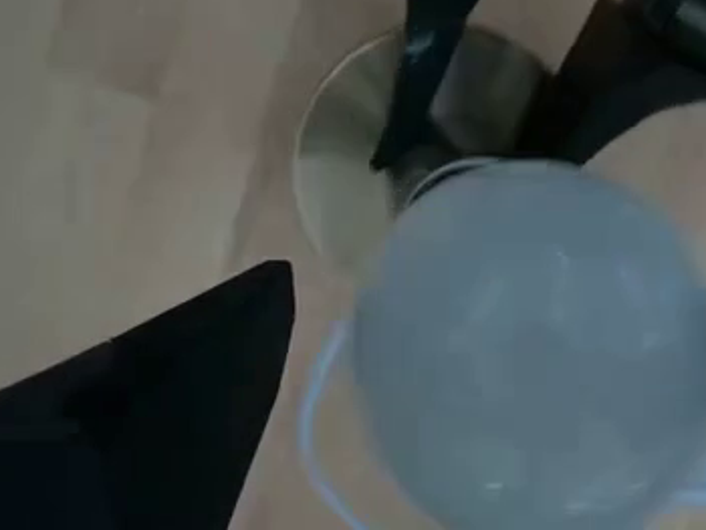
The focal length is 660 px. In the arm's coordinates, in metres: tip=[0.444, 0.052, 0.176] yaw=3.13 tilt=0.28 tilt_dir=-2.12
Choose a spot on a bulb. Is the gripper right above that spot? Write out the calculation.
Bulb: at (535, 339)
Where the gripper would land: (516, 282)
Error right in the image ~ -0.003 m
Error up in the image ~ -0.002 m
Image right, in the arm's axes = (cos(yaw), sin(yaw)) = (cos(3.13), sin(3.13)) = (-1.000, 0.012)
Image up, in the arm's axes = (-sin(yaw), cos(yaw)) = (-0.012, -1.000)
Move = error right * image right + error up * image up = -0.003 * (-1.000, 0.012) + (-0.002) * (-0.012, -1.000) = (0.003, 0.002) m
New position = tip + move = (0.444, 0.052) + (0.003, 0.002) = (0.447, 0.054) m
Distance to move = sqrt(0.003**2 + 0.002**2) = 0.004 m
Lined up (within 0.02 m)? 0.004 < 0.02, so yes
